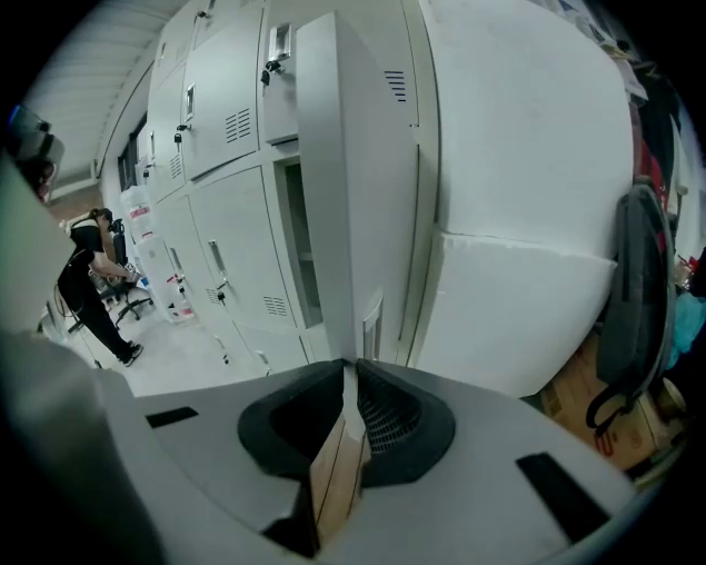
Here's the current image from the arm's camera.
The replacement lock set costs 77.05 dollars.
Question: how far away is the open locker door at (329, 166) from the camera in this shot
Answer: 3.0 inches.

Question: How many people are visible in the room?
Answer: One person

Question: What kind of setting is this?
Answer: It is an indoor room with a bank of metal lockers along a white wall.

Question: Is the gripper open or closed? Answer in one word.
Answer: Closed

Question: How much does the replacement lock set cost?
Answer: The replacement lock set costs 77.05 dollars.

Question: How far away from the viewer does point (267, 269) sit?
Answer: 15.4 inches.

